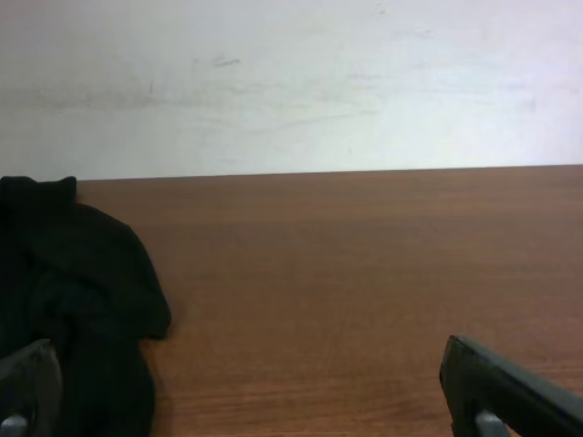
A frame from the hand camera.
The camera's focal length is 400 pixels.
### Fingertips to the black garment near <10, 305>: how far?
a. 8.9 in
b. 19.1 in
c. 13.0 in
c

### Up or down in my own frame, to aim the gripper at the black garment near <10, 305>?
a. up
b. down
b

